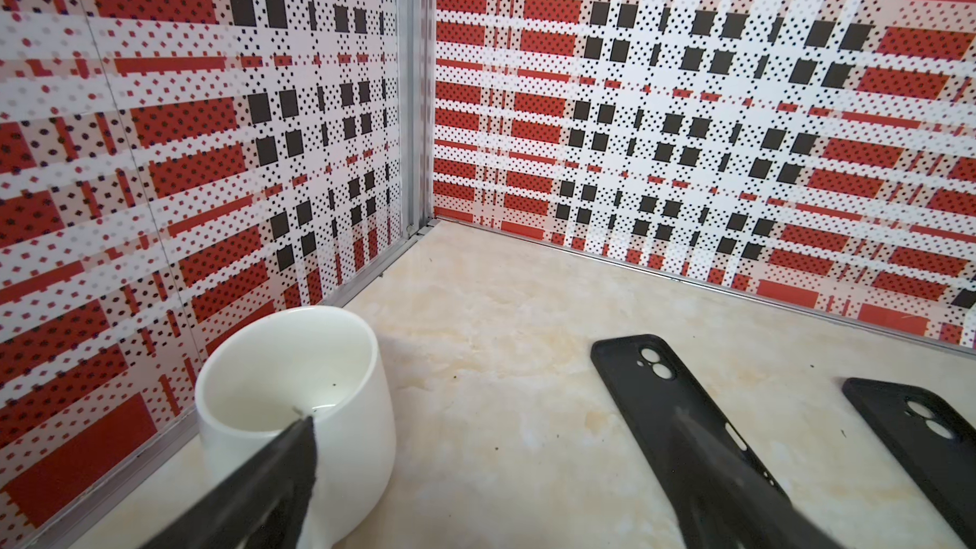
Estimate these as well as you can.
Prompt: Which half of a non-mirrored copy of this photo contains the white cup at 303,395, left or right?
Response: left

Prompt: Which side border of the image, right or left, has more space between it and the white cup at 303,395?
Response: right

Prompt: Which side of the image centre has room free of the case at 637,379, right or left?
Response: left

